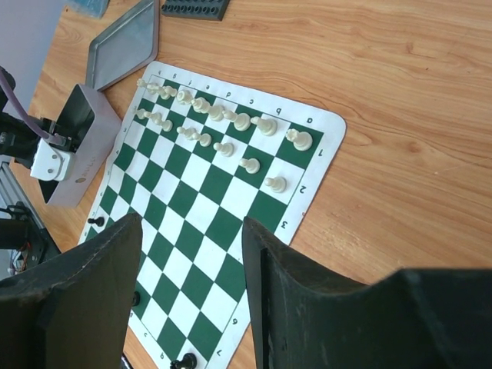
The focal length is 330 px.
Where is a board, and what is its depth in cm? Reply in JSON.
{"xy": [171, 181], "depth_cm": 42.6}
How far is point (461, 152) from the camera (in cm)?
23.2
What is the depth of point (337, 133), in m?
0.292
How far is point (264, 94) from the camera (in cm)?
35.2
